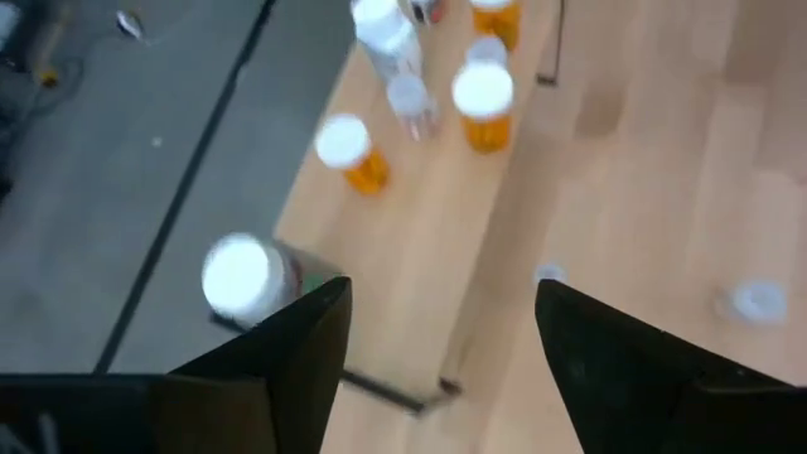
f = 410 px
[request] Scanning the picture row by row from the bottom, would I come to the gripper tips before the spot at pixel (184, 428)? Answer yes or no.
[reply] no
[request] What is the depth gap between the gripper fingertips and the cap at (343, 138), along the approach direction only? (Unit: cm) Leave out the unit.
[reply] 23.8
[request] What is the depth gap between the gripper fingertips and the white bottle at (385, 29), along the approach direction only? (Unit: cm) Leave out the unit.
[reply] 27.0
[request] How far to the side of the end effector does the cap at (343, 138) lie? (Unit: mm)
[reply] 62 left
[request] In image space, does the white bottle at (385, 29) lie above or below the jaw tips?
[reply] above
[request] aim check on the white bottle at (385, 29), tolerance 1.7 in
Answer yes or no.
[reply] no
